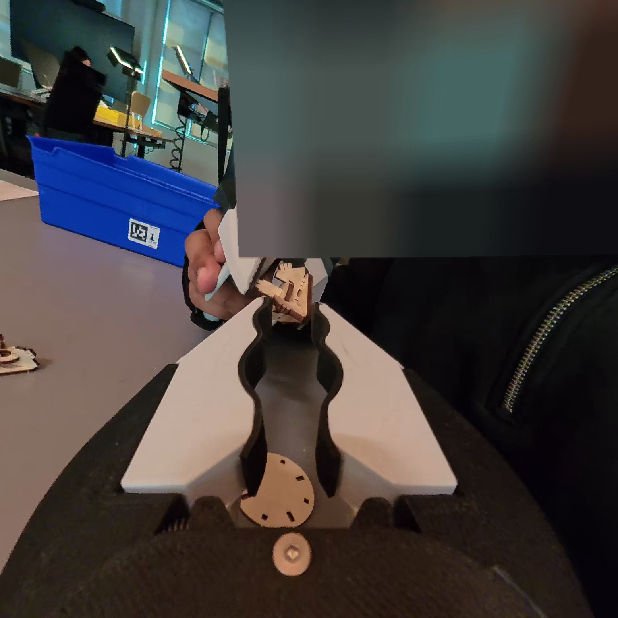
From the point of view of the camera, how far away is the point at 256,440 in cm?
7.0

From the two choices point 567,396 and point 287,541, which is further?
point 567,396

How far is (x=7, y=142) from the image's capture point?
1802mm

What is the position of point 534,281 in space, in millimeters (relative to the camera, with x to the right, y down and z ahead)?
(139, -15, 209)

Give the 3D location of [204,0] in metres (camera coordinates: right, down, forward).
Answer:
(-1.594, -4.579, 5.205)

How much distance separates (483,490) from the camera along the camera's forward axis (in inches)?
2.43

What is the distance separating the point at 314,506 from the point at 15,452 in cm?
16.8

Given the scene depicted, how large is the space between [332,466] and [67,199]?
0.51 m

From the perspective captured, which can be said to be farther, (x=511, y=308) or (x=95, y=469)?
(x=511, y=308)

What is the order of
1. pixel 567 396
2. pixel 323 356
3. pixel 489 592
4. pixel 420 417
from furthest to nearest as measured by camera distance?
1. pixel 567 396
2. pixel 323 356
3. pixel 420 417
4. pixel 489 592

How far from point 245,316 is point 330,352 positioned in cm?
3.5

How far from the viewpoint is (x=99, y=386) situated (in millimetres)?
219

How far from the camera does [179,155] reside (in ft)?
15.77

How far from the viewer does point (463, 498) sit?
60 mm

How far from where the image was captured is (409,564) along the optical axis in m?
0.05

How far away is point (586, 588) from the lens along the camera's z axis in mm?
141

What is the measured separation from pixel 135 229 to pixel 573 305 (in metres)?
0.48
